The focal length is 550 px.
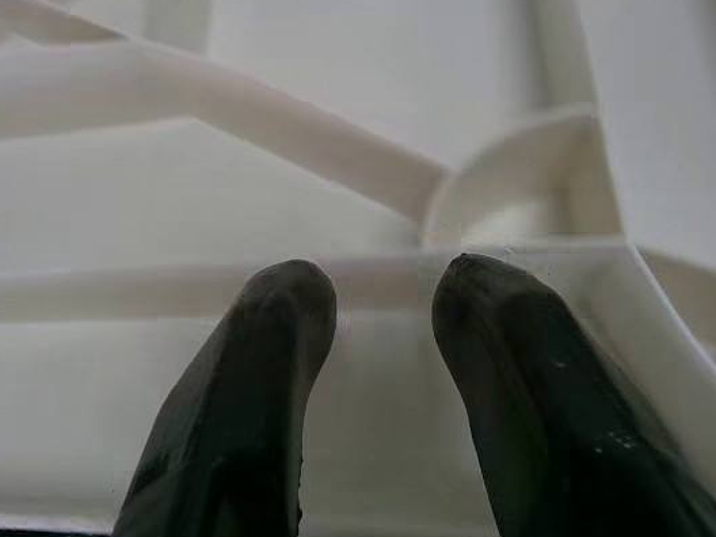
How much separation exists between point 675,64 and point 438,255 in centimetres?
7.5

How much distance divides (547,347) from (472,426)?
2.7 cm

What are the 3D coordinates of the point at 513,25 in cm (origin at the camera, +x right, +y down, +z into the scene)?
(4.0, -6.3, 14.3)

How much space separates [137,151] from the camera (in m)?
0.144

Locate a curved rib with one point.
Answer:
[507,174]

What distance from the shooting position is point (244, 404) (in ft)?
0.205

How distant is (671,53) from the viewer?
133mm

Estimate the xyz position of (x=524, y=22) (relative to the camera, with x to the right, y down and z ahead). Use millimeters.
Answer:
(43, -64, 143)

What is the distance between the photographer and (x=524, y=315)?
0.237ft

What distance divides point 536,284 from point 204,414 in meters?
0.051

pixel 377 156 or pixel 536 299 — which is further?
pixel 377 156

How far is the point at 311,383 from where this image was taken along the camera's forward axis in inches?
3.63

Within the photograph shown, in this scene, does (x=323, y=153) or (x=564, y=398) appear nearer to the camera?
(x=564, y=398)

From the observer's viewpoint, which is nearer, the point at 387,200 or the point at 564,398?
the point at 564,398

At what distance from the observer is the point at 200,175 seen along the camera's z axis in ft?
0.457

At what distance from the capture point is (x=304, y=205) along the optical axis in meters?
0.132

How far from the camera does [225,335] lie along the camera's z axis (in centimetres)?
7.2

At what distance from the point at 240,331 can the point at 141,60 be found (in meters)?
0.093
